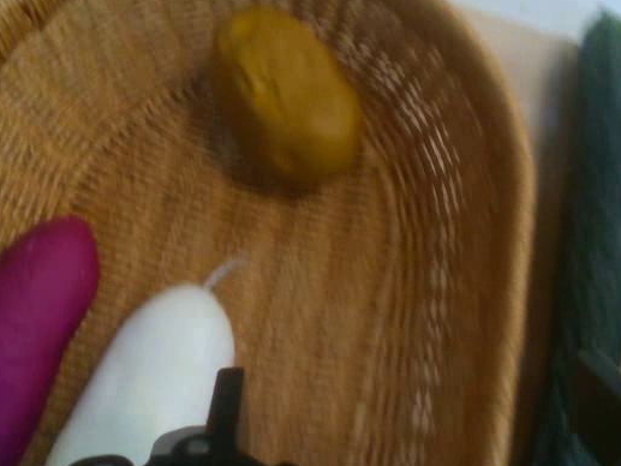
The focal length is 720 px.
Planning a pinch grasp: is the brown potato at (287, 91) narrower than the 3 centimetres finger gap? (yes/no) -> no
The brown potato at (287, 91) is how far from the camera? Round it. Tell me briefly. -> 34 centimetres from the camera.
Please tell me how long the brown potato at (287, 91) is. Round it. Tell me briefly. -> Approximately 9 centimetres.
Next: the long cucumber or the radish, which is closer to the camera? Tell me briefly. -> Closer: the radish
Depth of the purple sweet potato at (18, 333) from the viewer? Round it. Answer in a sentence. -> The camera is 31 centimetres from the purple sweet potato at (18, 333).
